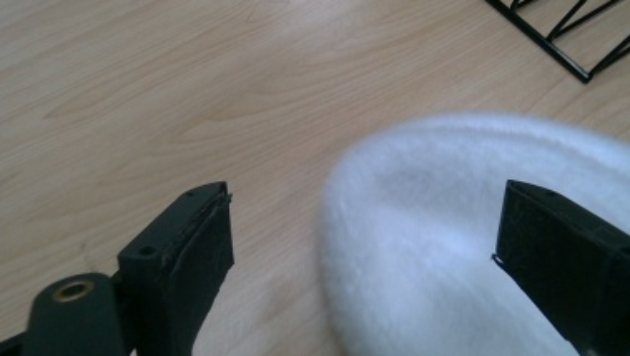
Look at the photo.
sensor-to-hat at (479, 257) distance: 16 cm
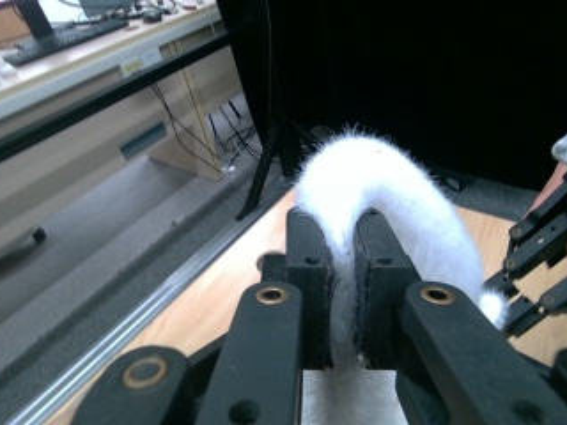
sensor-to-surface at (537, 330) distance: 45 cm
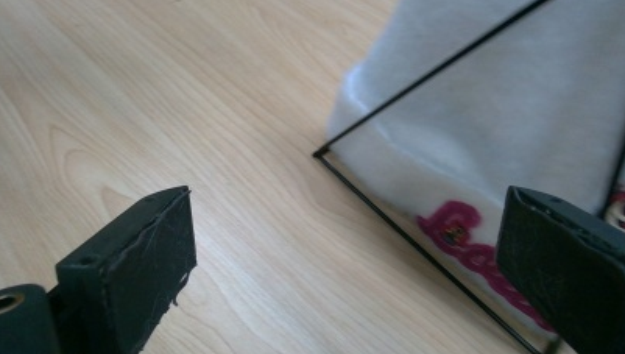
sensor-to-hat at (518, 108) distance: 15 cm
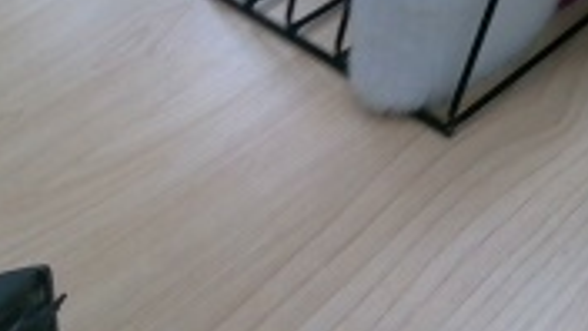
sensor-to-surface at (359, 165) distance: 28 cm
